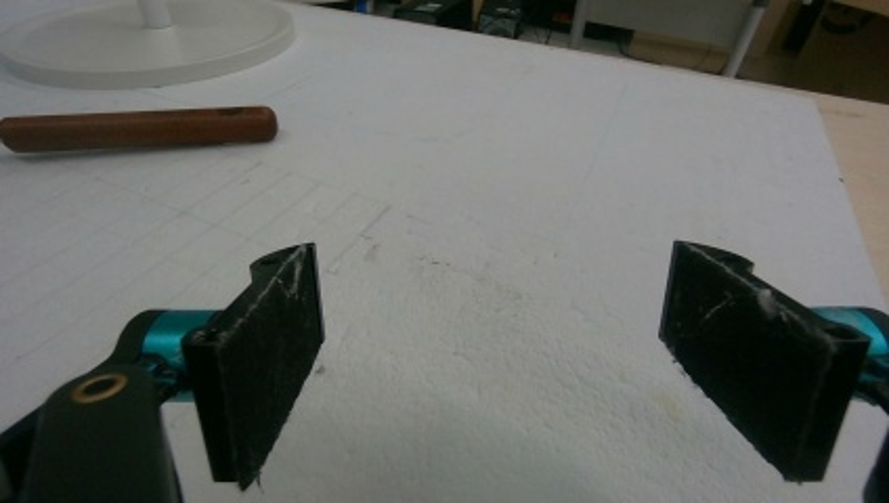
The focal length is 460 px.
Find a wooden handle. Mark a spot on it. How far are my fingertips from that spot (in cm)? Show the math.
Where the fingertips would meet: at (479, 277), depth ≈ 11.2 cm
Wooden handle: at (202, 126), depth ≈ 23.4 cm
Forward = object depth - fingertip depth = 23.4 - 11.2 = 12.2 cm
Right of the fingertips ≈ -13.3 cm
Down from the fingertips ≈ -7.1 cm
Total distance = √(forward² + right² + down²) = √(12.2² + (-13.3)² + (-7.1)²) = 19.4 cm
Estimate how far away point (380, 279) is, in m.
0.17
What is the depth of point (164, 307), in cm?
15.7
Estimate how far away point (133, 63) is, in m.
0.30
